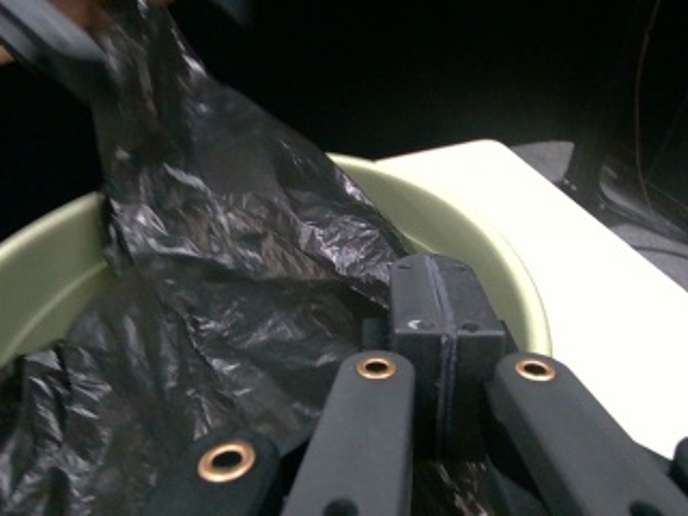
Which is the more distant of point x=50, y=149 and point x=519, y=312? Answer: point x=50, y=149
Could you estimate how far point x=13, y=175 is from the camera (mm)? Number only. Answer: 1157
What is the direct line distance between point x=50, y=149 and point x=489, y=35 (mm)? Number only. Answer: 1155
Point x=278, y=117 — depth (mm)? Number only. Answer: 1227
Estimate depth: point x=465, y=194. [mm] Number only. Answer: 555
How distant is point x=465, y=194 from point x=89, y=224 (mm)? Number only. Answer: 425
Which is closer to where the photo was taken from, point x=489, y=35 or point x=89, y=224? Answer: point x=89, y=224
